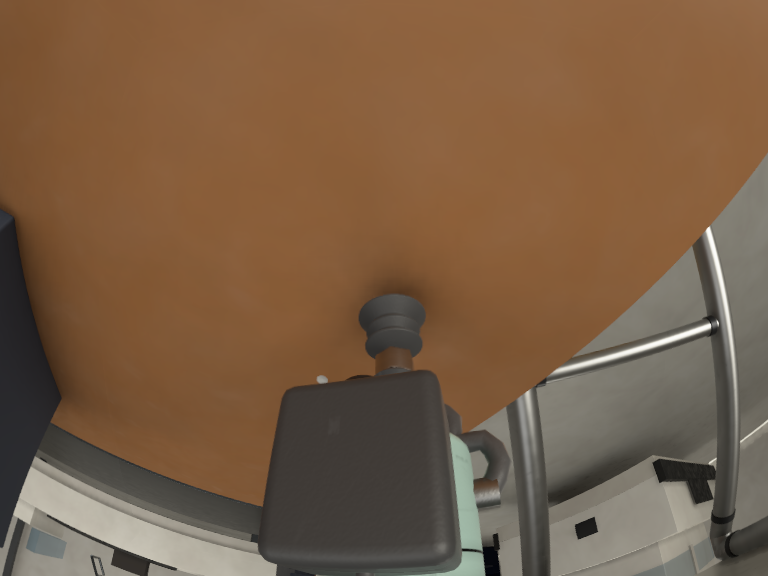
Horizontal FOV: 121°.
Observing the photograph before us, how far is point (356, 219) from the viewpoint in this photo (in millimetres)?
120

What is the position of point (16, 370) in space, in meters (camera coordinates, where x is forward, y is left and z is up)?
(0.139, 0.231, -0.052)

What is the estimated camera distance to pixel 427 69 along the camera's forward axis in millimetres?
88

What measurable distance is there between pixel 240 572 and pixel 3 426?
8.494 feet

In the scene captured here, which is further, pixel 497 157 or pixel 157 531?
pixel 157 531

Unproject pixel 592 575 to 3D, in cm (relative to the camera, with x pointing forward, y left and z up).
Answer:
(178.5, -156.1, -215.2)

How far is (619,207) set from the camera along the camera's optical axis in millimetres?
115

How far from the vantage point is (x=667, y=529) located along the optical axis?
55.00 inches

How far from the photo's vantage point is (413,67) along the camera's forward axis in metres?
0.088

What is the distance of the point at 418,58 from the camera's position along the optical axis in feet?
0.283

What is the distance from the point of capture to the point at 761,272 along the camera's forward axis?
1.057 m

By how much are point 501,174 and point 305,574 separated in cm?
435.1

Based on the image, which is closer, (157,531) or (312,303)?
(312,303)

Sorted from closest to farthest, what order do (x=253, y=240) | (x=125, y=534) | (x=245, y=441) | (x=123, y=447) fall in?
(x=253, y=240) < (x=245, y=441) < (x=123, y=447) < (x=125, y=534)

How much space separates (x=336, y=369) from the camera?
0.569 ft

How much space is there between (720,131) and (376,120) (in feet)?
0.445

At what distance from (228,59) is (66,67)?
0.220 ft

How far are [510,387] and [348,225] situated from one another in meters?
0.129

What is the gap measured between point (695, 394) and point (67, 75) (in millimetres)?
2859

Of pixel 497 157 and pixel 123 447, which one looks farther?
pixel 123 447

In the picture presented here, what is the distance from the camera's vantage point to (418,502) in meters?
0.046

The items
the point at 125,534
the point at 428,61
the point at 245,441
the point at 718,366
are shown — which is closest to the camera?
the point at 428,61

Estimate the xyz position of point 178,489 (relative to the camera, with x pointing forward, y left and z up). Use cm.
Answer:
(202.4, 146.9, -144.1)
